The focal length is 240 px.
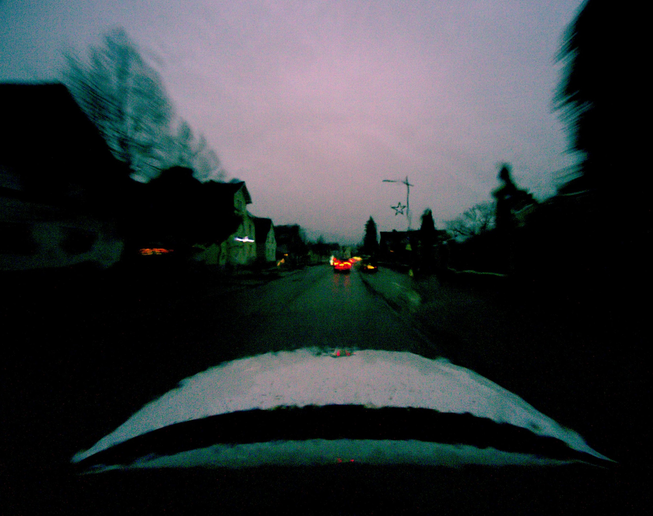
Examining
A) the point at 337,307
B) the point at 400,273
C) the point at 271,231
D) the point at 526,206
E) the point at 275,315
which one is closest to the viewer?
the point at 275,315

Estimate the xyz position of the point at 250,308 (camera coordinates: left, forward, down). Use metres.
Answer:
(2.59, 7.83, 1.64)

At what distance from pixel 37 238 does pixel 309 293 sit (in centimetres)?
1387

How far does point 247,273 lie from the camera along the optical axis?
24531mm

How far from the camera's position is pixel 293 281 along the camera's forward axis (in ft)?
58.4

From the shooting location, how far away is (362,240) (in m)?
61.2

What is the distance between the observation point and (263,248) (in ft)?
156

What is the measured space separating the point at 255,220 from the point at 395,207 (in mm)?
28073

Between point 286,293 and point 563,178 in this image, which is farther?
point 286,293

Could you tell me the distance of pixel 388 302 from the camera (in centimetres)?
846

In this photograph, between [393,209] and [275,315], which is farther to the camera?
[393,209]

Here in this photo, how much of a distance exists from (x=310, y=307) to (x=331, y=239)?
4095 centimetres

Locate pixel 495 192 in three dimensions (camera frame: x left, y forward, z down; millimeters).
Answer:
(-7335, 10887, -2815)

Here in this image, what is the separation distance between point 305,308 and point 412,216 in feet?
55.3

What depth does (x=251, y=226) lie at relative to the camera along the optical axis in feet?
136

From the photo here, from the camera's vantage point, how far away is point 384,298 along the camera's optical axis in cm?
939

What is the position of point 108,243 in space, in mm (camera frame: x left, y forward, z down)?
(14414, 15861, -822)

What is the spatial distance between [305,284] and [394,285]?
5276 mm

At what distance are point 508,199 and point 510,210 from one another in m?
0.51

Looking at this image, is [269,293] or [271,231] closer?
[269,293]

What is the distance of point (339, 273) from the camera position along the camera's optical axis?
27.6 metres

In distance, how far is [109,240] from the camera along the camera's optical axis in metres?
15.9

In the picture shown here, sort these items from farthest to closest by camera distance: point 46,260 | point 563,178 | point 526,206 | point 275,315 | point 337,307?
point 46,260
point 526,206
point 337,307
point 275,315
point 563,178
